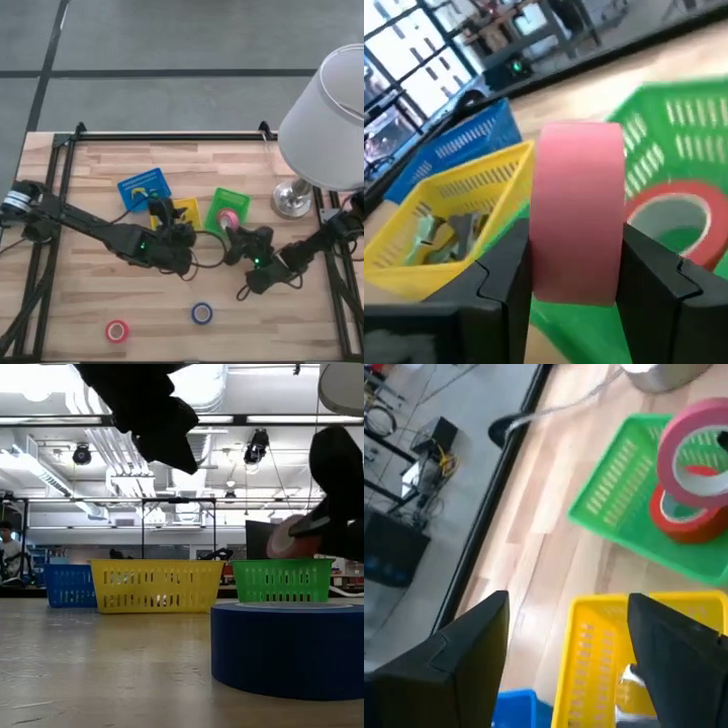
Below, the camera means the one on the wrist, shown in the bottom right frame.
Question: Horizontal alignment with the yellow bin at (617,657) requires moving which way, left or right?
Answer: Right!

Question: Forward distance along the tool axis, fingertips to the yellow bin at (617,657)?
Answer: The yellow bin at (617,657) is 12.6 centimetres ahead.

